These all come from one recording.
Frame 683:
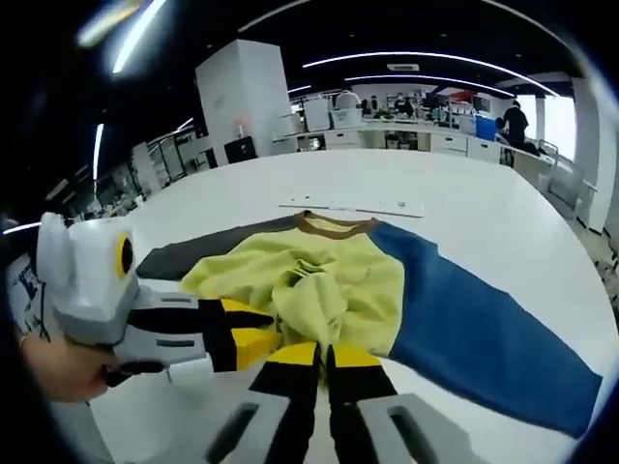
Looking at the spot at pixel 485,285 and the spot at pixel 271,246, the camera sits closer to the spot at pixel 485,285.
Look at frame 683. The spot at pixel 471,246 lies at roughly 23.7cm from the camera.
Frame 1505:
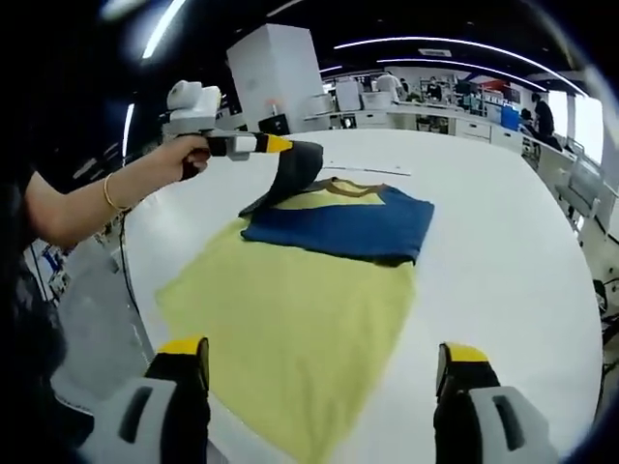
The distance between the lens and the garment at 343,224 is 31.1cm.
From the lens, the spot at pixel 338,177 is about 47.7cm away.
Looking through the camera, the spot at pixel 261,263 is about 28.8cm away.
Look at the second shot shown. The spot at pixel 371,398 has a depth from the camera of 13.1cm.
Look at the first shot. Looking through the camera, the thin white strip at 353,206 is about 38.3cm away.
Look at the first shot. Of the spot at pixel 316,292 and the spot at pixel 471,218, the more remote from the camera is the spot at pixel 471,218.
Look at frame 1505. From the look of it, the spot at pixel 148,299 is 27.4cm from the camera.
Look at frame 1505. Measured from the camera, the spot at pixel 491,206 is 28.4cm away.
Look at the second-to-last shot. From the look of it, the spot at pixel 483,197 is 35.2cm from the camera.
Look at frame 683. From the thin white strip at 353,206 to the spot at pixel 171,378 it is 37.6cm.
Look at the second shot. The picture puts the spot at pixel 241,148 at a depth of 22.2cm.
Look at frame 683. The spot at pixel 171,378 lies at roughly 8.0cm from the camera.
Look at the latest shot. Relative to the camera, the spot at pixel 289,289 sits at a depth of 24.1cm.
